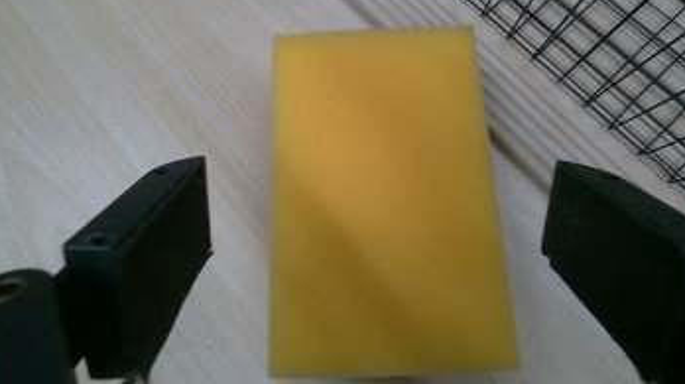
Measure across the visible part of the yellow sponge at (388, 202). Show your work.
True size ≈ 6.6 cm
Edge pixels: (272, 207), (495, 199)
Size in pixels = √((495 - 272)² + (207 - 199)²) = 223 px
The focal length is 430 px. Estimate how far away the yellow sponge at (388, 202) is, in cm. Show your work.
Depth = focal length × true size / size in pixels = 430 × 6.6 / 223 = 12.7 cm
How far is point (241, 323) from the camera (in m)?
0.149
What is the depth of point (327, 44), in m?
0.142
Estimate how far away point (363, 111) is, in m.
0.135
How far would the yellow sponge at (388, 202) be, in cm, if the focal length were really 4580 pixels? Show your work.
Depth = focal length × true size / size in pixels = 4580 × 6.6 / 223 = 135.6 cm
